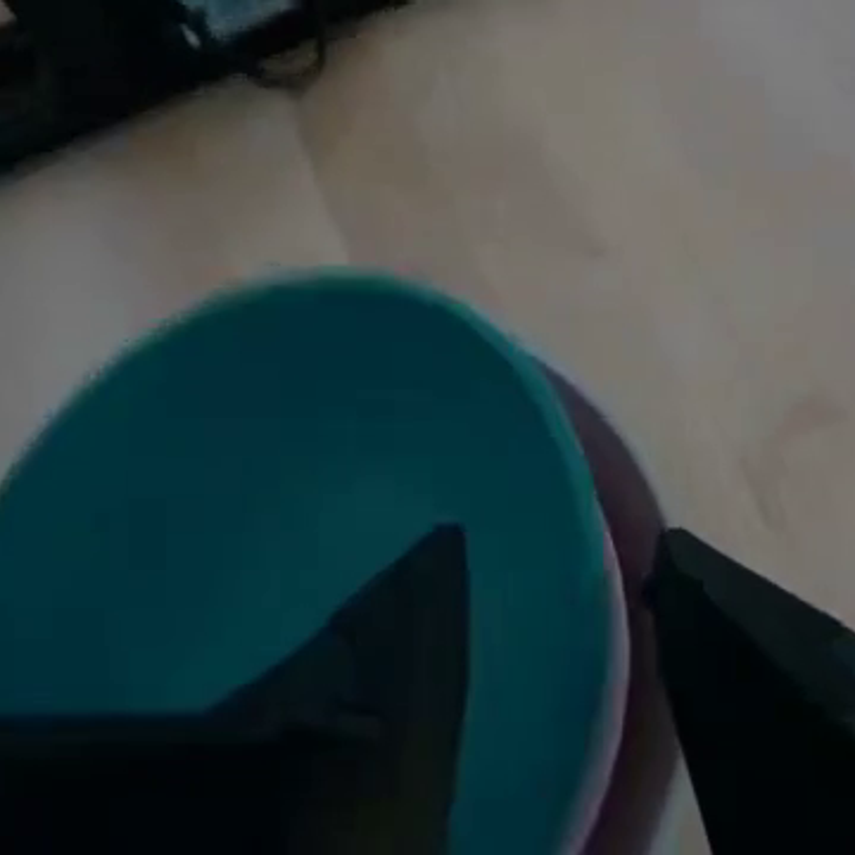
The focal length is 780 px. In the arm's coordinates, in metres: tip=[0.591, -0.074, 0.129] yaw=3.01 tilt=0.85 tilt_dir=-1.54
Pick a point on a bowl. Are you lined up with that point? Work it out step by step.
Bowl: at (236, 497)
Where the gripper would land, going straight down: (592, 700)
Offset right in the image ≈ -0.088 m
Offset up in the image ≈ 0.045 m
Image right, in the arm's axes = (cos(yaw), sin(yaw)) = (cos(3.01), sin(3.01)) = (-0.991, 0.131)
Image up, in the arm's axes = (-sin(yaw), cos(yaw)) = (-0.131, -0.991)
Move = offset right * image right + offset up * image up = -0.088 * (-0.991, 0.131) + 0.045 * (-0.131, -0.991) = (0.081, -0.056) m
New position = tip + move = (0.591, -0.074) + (0.081, -0.056) = (0.672, -0.130) m
Length of the move = sqrt(0.081^2 + (-0.056)^2) = 0.098 m
Lined up (within 0.02 m)? 0.098 >= 0.02, so no
